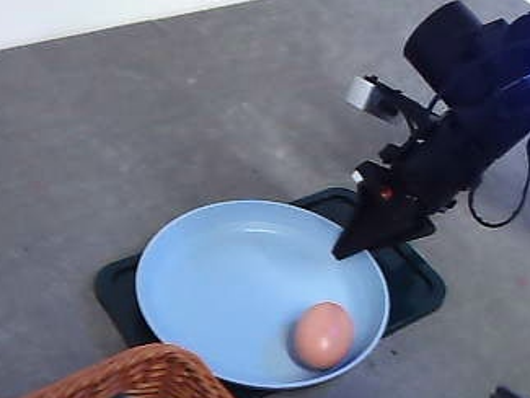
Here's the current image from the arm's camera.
The pinkish-tan egg located at x=322, y=340 appears at a camera distance of 56.0 centimetres.
The pinkish-tan egg located at x=322, y=340 measures 4.7 centimetres across.
